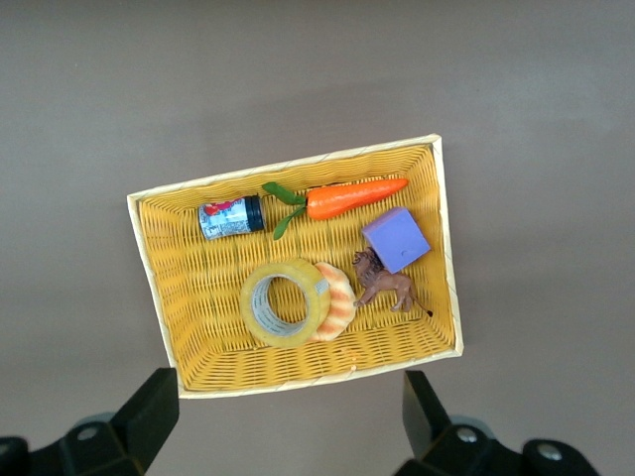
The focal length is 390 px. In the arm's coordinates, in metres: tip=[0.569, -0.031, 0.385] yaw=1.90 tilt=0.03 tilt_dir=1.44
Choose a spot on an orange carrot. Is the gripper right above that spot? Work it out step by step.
Orange carrot: at (327, 202)
Spot straight below the gripper: (303, 247)
Error right in the picture ≈ 0.032 m
Error up in the picture ≈ 0.064 m
Picture right, in the arm's axes = (cos(yaw), sin(yaw)) = (cos(1.90), sin(1.90)) = (-0.323, 0.946)
Picture up, in the arm's axes = (-sin(yaw), cos(yaw)) = (-0.946, -0.323)
Move = error right × picture right + error up × picture up = 0.032 × (-0.323, 0.946) + 0.064 × (-0.946, -0.323) = (-0.071, 0.010) m
Target = tip + move = (0.569, -0.031) + (-0.071, 0.010) = (0.498, -0.021) m
Distance to move = √((-0.071)² + 0.010²) = 0.072 m
Lined up (within 0.02 m)? 0.072 ≥ 0.02, so no
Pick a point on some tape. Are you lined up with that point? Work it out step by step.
Tape: at (268, 327)
Spot straight below the gripper: (303, 247)
Error right in the picture ≈ -0.048 m
Error up in the picture ≈ -0.100 m
Picture right, in the arm's axes = (cos(yaw), sin(yaw)) = (cos(1.90), sin(1.90)) = (-0.323, 0.946)
Picture up, in the arm's axes = (-sin(yaw), cos(yaw)) = (-0.946, -0.323)
Move = error right × picture right + error up × picture up = -0.048 × (-0.323, 0.946) + (-0.100) × (-0.946, -0.323) = (0.110, -0.013) m
Target = tip + move = (0.569, -0.031) + (0.110, -0.013) = (0.679, -0.044) m
Distance to move = √(0.110² + (-0.013)²) = 0.111 m
Lined up (within 0.02 m)? 0.111 ≥ 0.02, so no
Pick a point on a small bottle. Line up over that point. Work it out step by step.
Small bottle: at (236, 217)
Spot straight below the gripper: (303, 247)
Error right in the picture ≈ -0.083 m
Error up in the picture ≈ 0.046 m
Picture right, in the arm's axes = (cos(yaw), sin(yaw)) = (cos(1.90), sin(1.90)) = (-0.323, 0.946)
Picture up, in the arm's axes = (-sin(yaw), cos(yaw)) = (-0.946, -0.323)
Move = error right × picture right + error up × picture up = -0.083 × (-0.323, 0.946) + 0.046 × (-0.946, -0.323) = (-0.017, -0.093) m
Target = tip + move = (0.569, -0.031) + (-0.017, -0.093) = (0.552, -0.124) m
Distance to move = √((-0.017)² + (-0.093)²) = 0.095 m
Lined up to begin with (within 0.02 m)? 0.095 ≥ 0.02, so no
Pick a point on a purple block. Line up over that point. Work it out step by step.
Purple block: at (395, 237)
Spot straight below the gripper: (303, 247)
Error right in the picture ≈ 0.116 m
Error up in the picture ≈ 0.021 m
Picture right, in the arm's axes = (cos(yaw), sin(yaw)) = (cos(1.90), sin(1.90)) = (-0.323, 0.946)
Picture up, in the arm's axes = (-sin(yaw), cos(yaw)) = (-0.946, -0.323)
Move = error right × picture right + error up × picture up = 0.116 × (-0.323, 0.946) + 0.021 × (-0.946, -0.323) = (-0.057, 0.103) m
Target = tip + move = (0.569, -0.031) + (-0.057, 0.103) = (0.512, 0.072) m
Distance to move = √((-0.057)² + 0.103²) = 0.118 m
Lined up to begin with (within 0.02 m)? 0.118 ≥ 0.02, so no
